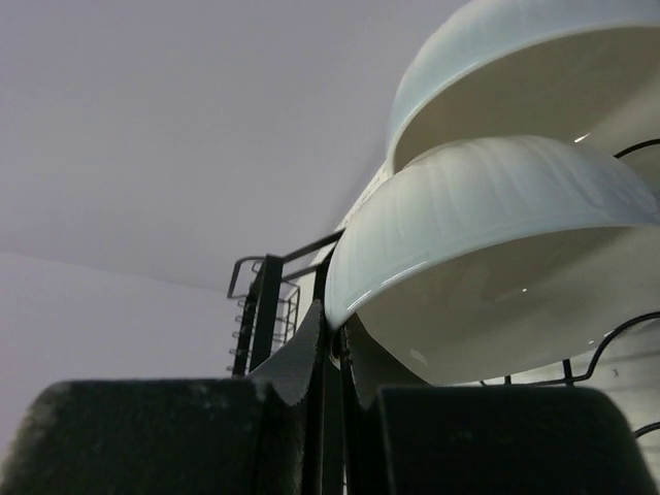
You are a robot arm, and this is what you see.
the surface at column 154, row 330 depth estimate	36.0 inches
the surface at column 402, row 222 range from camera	4.4 inches
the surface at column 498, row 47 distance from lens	4.1 inches
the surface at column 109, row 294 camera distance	36.0 inches
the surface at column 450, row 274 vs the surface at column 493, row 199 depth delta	3.1 inches
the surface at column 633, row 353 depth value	6.4 inches
